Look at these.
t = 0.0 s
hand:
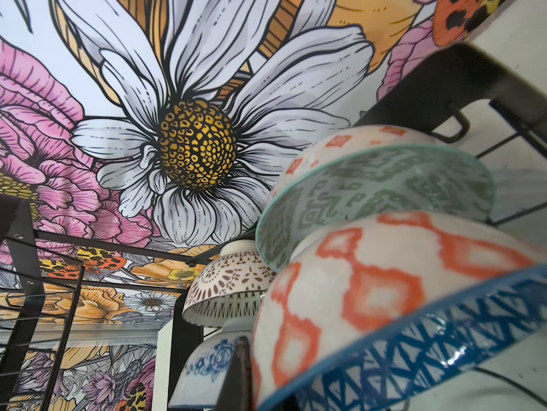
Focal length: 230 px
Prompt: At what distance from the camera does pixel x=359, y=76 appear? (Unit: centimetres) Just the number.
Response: 20.8

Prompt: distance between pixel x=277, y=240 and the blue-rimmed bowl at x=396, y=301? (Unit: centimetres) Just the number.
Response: 10.8

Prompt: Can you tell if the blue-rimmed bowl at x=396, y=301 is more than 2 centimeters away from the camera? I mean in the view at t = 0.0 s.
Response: Yes.

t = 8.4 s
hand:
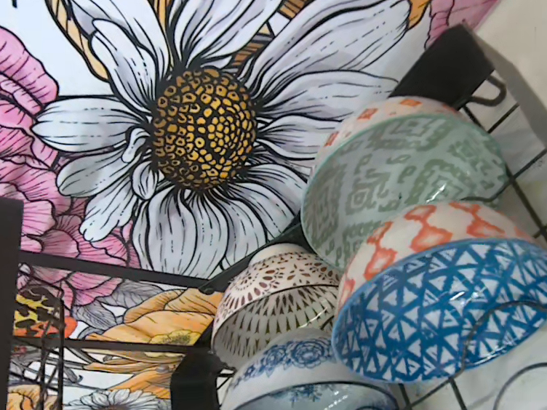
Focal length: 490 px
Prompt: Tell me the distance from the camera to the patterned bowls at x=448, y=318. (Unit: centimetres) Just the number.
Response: 26.7

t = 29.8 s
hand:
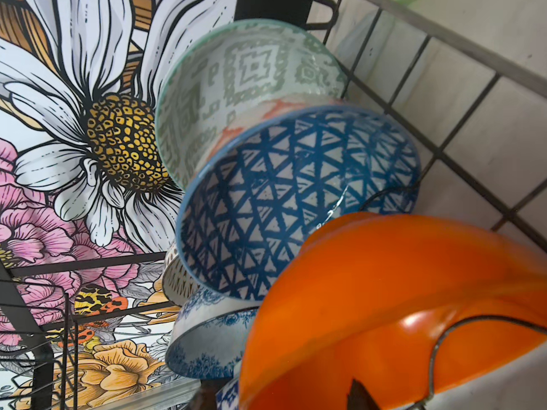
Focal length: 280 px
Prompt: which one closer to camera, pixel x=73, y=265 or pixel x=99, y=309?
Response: pixel x=73, y=265

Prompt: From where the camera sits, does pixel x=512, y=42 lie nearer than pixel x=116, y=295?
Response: Yes.

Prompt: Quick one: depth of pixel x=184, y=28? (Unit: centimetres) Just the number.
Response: 26.0

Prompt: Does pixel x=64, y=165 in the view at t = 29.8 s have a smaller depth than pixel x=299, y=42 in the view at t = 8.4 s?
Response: Yes.

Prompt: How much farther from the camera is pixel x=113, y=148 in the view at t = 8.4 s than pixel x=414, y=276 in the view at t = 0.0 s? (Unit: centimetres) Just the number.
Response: 32.3

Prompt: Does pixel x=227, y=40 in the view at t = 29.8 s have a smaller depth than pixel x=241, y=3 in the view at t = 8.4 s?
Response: Yes.

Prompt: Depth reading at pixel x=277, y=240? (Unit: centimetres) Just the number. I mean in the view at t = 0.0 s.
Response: 15.7

